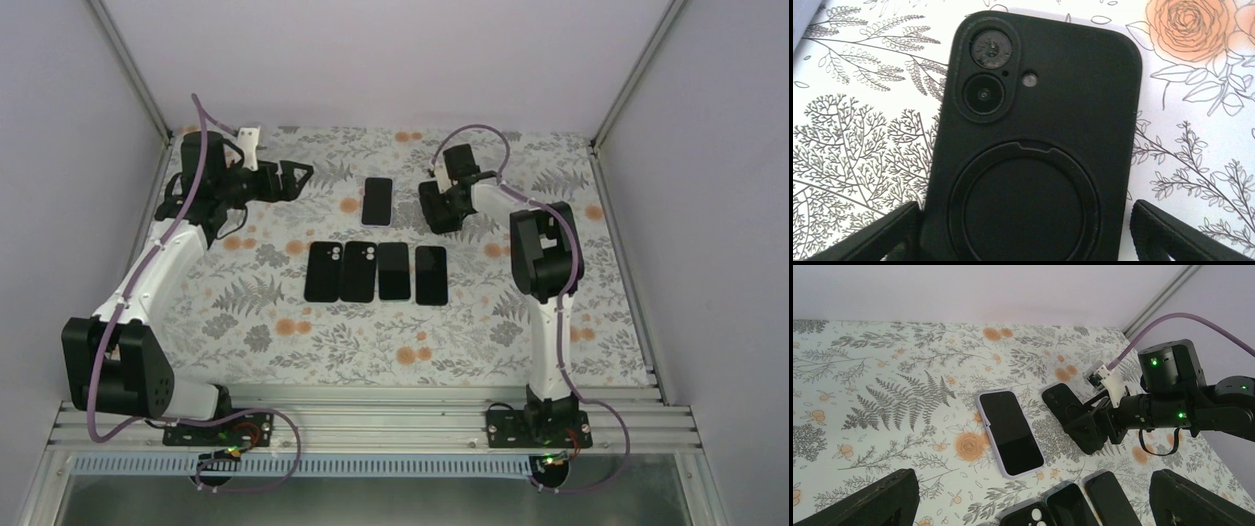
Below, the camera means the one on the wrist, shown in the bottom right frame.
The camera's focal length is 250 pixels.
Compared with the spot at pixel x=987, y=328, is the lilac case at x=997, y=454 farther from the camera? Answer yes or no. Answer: No
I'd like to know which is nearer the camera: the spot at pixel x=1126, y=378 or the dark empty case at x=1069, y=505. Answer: The dark empty case at x=1069, y=505
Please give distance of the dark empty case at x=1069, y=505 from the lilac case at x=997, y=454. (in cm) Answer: 13.6 cm
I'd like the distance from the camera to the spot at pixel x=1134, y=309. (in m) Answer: 0.779 m
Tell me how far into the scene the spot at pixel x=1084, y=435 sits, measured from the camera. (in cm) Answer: 43.8 cm
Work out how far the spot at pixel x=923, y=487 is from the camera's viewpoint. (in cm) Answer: 31.7 cm
